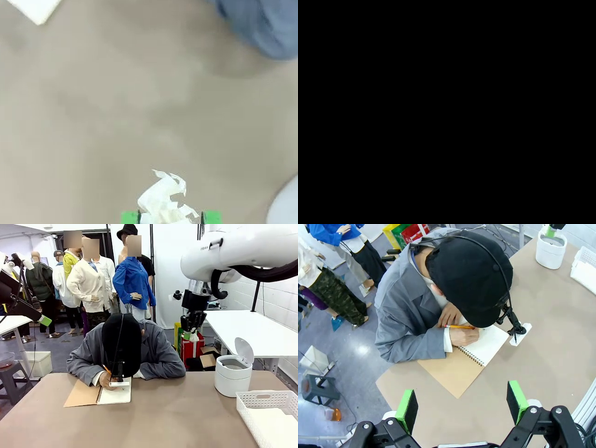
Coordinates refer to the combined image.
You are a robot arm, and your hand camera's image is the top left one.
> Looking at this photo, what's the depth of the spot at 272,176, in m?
0.400 meters.
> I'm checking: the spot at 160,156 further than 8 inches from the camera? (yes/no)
Yes.
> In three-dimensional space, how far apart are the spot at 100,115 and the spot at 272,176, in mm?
236 millimeters.
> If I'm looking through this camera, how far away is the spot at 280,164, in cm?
39.7 centimeters.
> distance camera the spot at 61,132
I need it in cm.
43.7 centimeters.
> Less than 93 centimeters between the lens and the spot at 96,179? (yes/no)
Yes.
